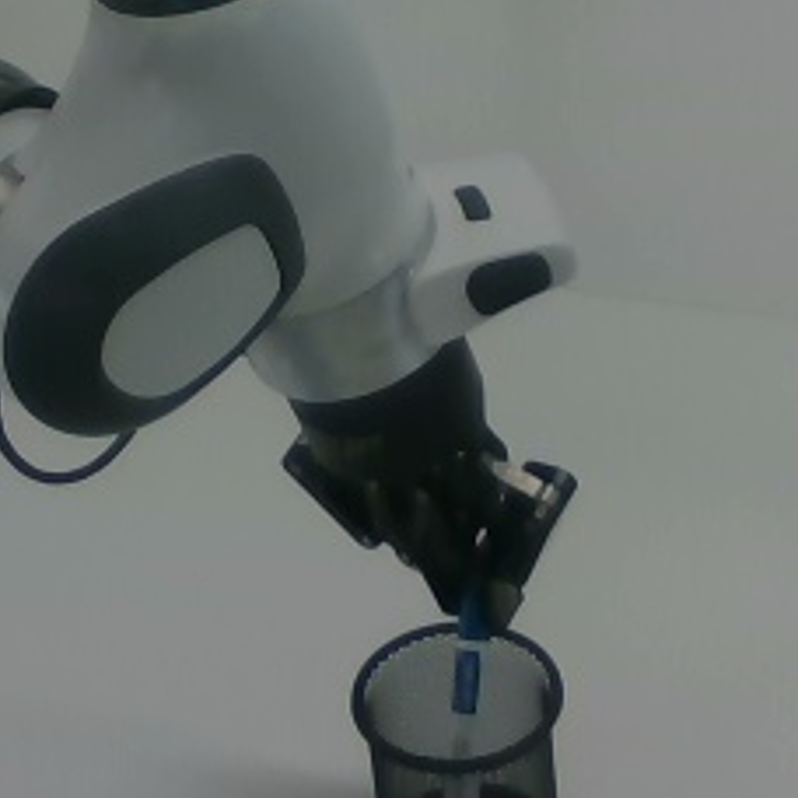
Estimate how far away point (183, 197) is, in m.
0.688
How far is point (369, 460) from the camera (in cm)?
82.1
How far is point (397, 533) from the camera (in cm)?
89.3
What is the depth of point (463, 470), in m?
0.838
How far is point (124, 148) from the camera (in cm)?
68.6
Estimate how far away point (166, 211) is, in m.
0.685
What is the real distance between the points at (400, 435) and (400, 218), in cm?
9.6
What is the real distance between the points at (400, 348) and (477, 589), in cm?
16.9
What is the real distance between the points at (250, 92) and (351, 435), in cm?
17.2
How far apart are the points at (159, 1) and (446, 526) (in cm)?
28.1
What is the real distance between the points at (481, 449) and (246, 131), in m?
0.202
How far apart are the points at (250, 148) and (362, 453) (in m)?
0.164
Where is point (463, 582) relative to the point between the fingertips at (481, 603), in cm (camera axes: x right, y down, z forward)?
-0.7, -0.9, 0.5
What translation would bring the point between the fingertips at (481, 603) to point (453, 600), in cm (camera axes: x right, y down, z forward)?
-1.2, -0.1, 0.0
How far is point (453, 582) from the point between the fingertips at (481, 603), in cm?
1.6
